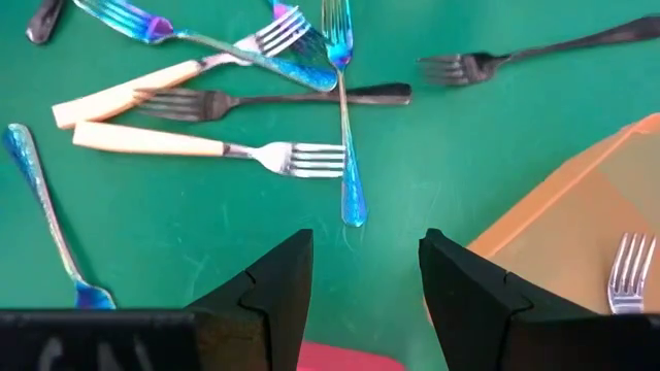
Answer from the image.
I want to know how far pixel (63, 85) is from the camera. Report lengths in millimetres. Looks like 266 mm.
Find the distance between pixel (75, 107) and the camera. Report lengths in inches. Close to 10 in.
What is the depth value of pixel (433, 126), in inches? The depth is 10 in.
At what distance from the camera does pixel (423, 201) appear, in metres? 0.25 m or so.
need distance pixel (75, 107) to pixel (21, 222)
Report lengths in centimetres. Best guess: 10 cm.
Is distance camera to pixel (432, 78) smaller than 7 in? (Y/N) N
